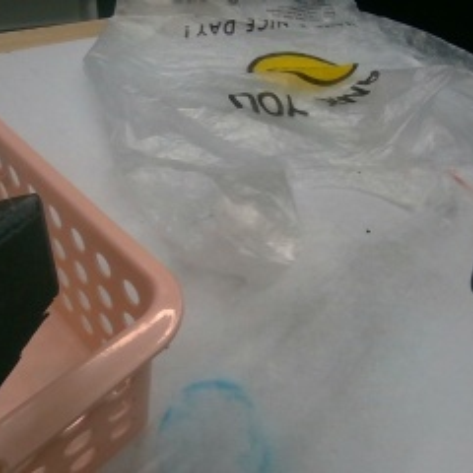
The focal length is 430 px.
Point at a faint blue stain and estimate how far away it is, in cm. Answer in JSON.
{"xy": [211, 440], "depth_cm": 17.2}
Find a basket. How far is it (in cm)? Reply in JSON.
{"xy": [64, 416], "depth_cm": 9.1}
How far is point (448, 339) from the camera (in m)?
0.225
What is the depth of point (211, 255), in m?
0.246
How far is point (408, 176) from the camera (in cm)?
33.4
